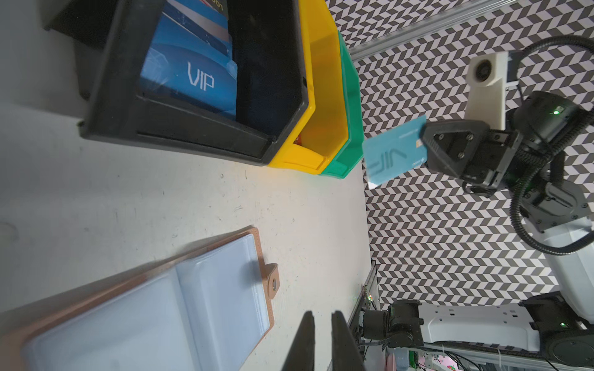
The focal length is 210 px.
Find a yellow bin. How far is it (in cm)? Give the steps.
Location: (295, 159)
Edges: (304, 171), (333, 19)
Span in pixels = √((333 - 304)² + (171 - 19)²) = 155 px
Real span ≈ 19.2 cm
Depth = focal length · real span / span in pixels = 210 · 19.2 / 155 = 26.0 cm
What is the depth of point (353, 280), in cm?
55.8
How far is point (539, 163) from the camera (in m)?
0.269
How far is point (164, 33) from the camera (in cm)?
12.9
